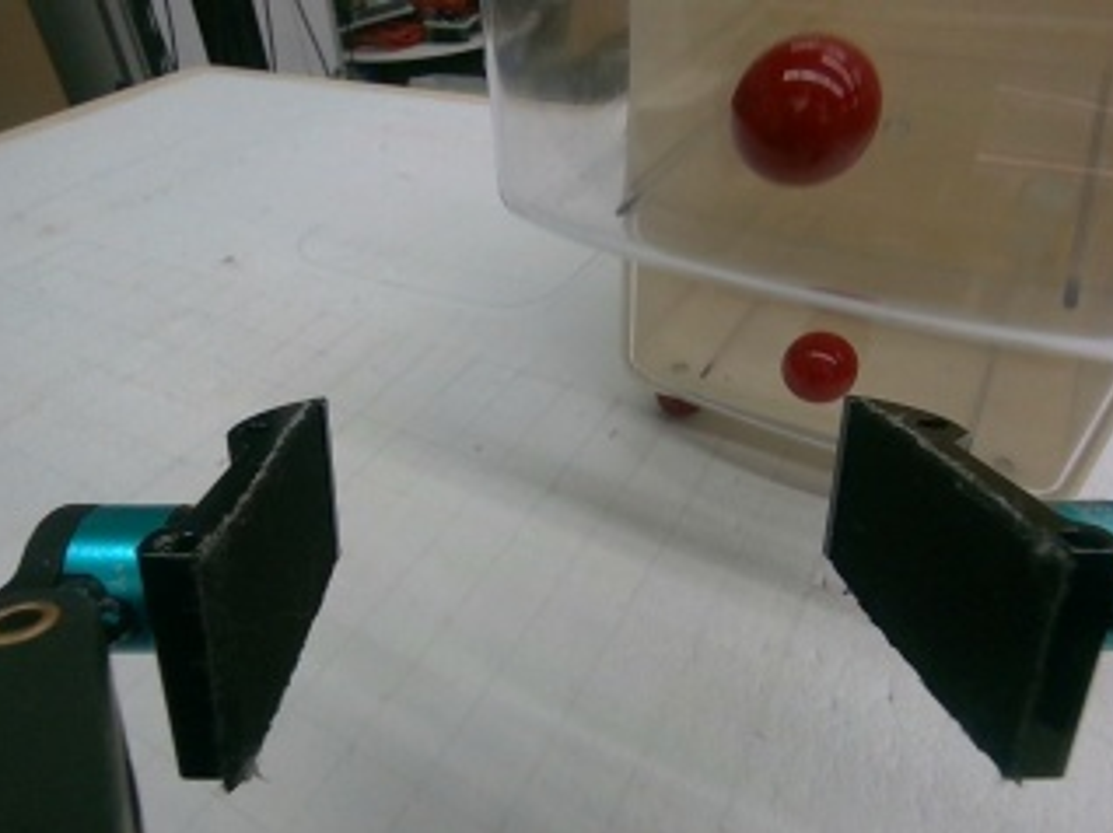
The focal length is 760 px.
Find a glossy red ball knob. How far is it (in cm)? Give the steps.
Location: (820, 358)
Endpoints: (782, 367), (855, 367)
Size in pixels = 855 − 782 = 73 px
True size ≈ 1.6 cm
Depth = focal length × true size / size in pixels = 760 × 1.6 / 73 = 16.7 cm
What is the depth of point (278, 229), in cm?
39.4
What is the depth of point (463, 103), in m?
0.534
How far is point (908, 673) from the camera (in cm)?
17.7
